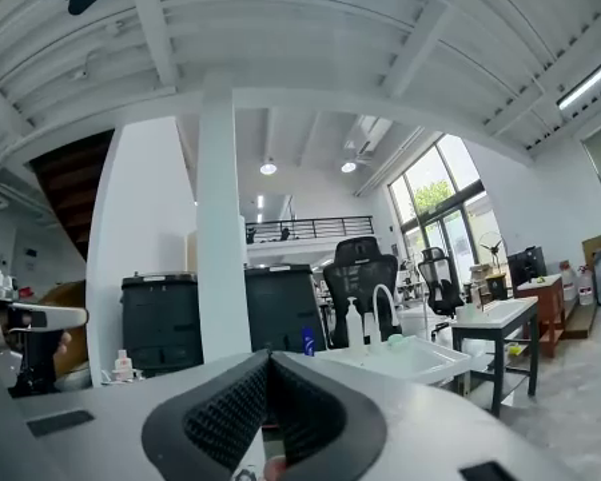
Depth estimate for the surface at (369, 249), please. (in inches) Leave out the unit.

54.8

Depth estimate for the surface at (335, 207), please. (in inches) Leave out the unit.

310.6

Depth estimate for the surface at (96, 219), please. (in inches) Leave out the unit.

38.5

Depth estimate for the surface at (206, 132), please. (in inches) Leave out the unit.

42.7

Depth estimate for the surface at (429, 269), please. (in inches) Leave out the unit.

98.5

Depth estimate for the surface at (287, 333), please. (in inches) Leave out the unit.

46.3

